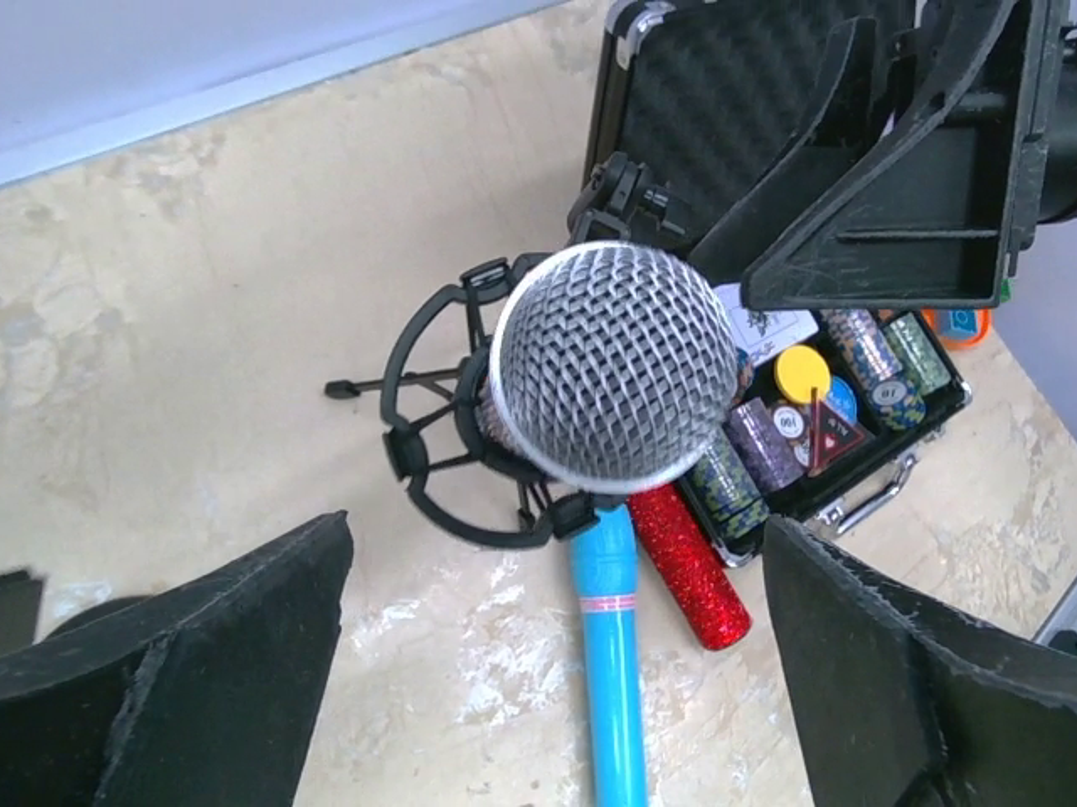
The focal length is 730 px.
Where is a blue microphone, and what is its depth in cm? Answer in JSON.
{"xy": [601, 547], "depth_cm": 46.9}
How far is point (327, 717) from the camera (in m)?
0.422
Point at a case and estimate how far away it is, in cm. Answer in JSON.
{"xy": [710, 66], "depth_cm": 43.0}
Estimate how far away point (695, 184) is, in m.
0.514
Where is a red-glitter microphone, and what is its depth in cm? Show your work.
Pixel: (665, 528)
Edge pixels: (663, 581), (715, 549)
Size in pixels = sqrt((715 - 663)^2 + (581 - 549)^2) = 61 px
True size ≈ 4.2 cm
Distance from the camera = focal length * true size / size in pixels = 730 * 4.2 / 61 = 50.3 cm
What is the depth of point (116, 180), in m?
0.469
